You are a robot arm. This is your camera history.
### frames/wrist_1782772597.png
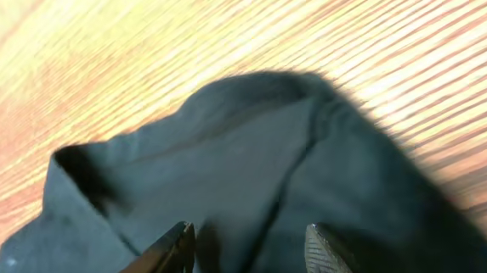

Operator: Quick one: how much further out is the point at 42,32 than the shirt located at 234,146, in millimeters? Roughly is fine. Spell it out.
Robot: one hundred three millimetres
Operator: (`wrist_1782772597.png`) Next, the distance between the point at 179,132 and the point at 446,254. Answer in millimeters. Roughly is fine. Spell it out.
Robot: one hundred sixteen millimetres
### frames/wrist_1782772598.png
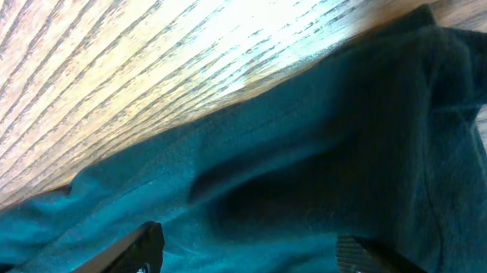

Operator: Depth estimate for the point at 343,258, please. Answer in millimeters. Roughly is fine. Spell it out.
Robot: eighty-eight millimetres
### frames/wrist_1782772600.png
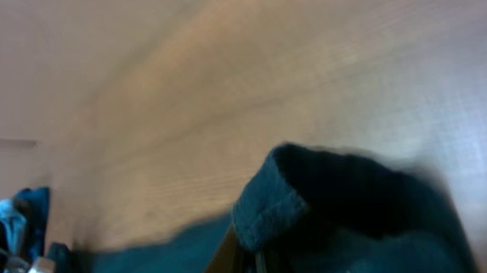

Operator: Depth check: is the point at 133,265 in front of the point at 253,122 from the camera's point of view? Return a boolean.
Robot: false
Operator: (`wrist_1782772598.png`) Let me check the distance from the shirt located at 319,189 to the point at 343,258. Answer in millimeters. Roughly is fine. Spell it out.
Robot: thirty-four millimetres
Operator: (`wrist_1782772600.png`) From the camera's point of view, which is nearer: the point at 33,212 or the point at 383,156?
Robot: the point at 383,156
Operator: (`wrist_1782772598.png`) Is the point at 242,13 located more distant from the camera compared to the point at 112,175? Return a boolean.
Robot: false
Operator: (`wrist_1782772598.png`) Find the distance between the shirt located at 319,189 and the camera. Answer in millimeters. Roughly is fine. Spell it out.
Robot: one hundred eighteen millimetres
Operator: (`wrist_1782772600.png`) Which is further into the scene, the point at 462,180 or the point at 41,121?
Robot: the point at 41,121
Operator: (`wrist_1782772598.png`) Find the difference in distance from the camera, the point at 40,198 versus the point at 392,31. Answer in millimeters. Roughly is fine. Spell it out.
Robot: one hundred three millimetres
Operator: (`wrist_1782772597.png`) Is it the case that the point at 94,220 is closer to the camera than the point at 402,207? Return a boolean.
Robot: false
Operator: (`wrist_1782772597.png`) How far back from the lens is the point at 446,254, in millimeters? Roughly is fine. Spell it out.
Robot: eighty-two millimetres
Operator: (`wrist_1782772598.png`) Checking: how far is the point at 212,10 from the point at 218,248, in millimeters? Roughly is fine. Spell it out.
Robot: one hundred nineteen millimetres
